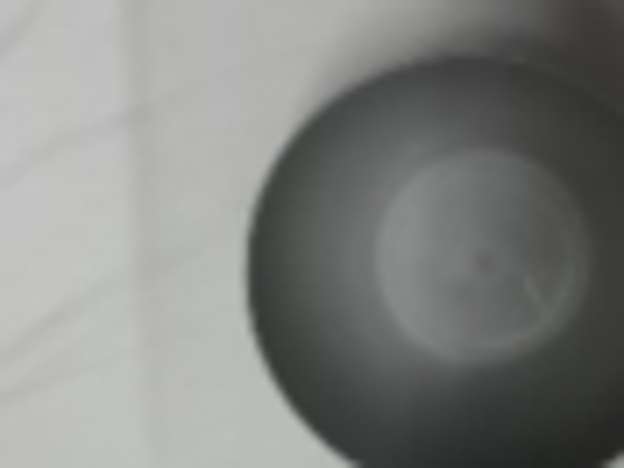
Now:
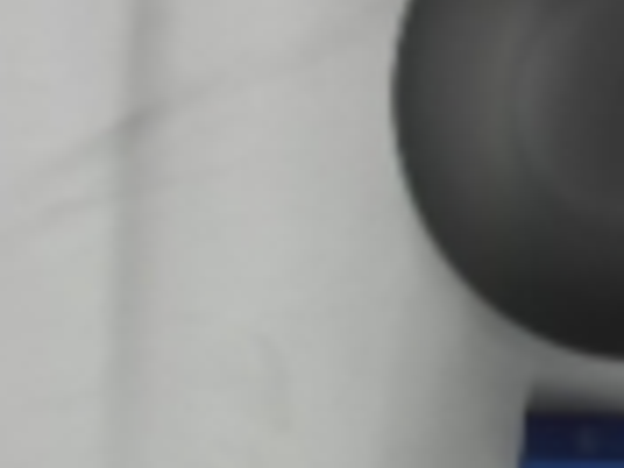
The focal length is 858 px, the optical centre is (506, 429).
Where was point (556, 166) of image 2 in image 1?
[422, 330]
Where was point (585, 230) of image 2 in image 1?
[453, 382]
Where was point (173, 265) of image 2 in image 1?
[99, 434]
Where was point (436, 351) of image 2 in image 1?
out of view
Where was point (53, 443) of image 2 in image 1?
out of view
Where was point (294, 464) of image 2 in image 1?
out of view
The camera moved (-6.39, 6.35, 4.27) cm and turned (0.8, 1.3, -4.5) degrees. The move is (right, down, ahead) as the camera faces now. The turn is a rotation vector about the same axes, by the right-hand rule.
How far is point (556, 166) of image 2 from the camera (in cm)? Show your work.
In image 1: (422, 330)
Lens distortion: small
Corrected for the turn = (422, 330) rotated by (-0.8, -1.3, 4.5) degrees = (410, 335)
Disparity in y = 335 - 166 = 169 px
Pixels from centre = 335 - 429 = -94 px
Depth = (focal length · move down - pixels from centre · move ahead) / disparity = (858 · 6.35 - (-94) · 4.27) / 169 = (5448.3 - (-401.38)) / 169 = 5849.68 / 169 = 34.6 cm
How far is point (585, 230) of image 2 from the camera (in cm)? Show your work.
In image 1: (453, 382)
Lens distortion: small
Corrected for the turn = (453, 382) rotated by (-0.8, -1.3, 4.5) degrees = (437, 389)
Disparity in y = 389 - 230 = 159 px
Pixels from centre = 389 - 429 = -40 px
Depth = (focal length · move down - pixels from centre · move ahead) / disparity = (858 · 6.35 - (-40) · 4.27) / 159 = (5448.3 - (-170.8)) / 159 = 5619.1 / 159 = 35.3 cm
